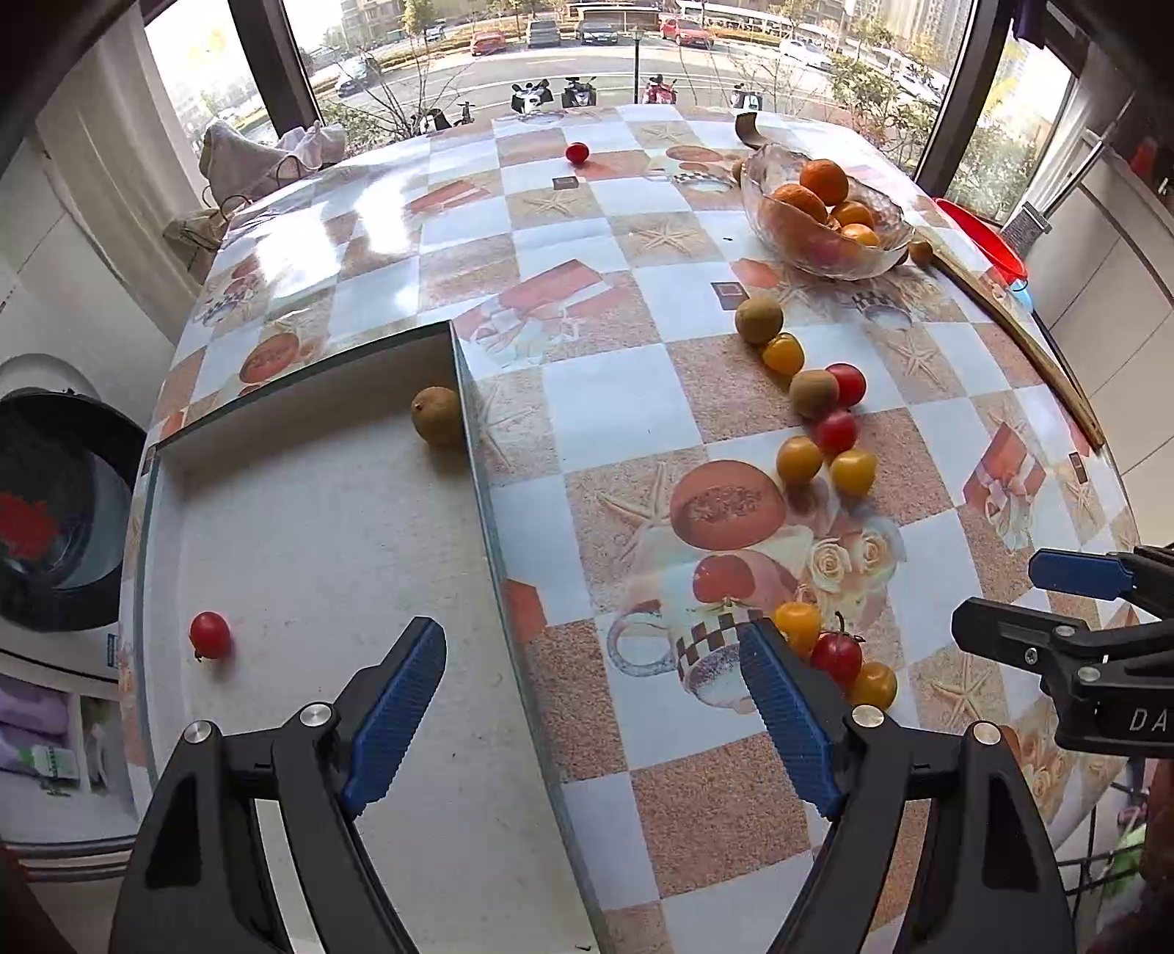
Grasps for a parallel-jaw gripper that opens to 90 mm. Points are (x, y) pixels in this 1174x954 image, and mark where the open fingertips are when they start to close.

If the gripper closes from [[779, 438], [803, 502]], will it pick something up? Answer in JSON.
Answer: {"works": true}

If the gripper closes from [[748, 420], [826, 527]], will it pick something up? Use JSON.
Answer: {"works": true}

